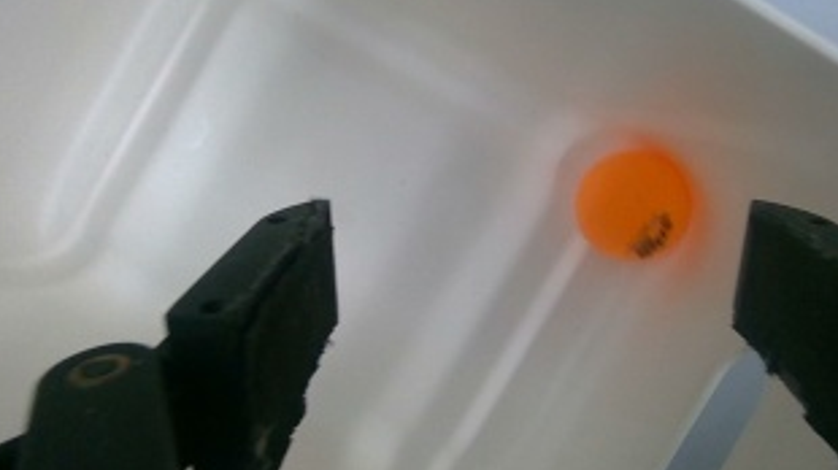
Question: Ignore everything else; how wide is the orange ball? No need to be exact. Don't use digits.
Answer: Four centimetres

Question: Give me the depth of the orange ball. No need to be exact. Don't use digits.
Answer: Twenty-three centimetres

